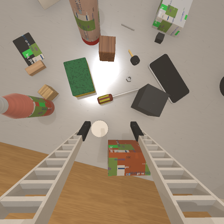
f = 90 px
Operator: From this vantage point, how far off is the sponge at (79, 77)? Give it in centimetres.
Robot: 24.0 cm
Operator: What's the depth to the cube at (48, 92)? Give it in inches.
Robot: 9.3 in
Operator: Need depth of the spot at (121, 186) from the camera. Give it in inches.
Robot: 17.0 in
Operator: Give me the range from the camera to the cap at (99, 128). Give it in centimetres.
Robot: 26.0 cm
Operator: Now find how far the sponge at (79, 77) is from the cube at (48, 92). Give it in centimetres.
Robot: 9.3 cm
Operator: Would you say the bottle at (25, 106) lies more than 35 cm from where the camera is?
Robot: no
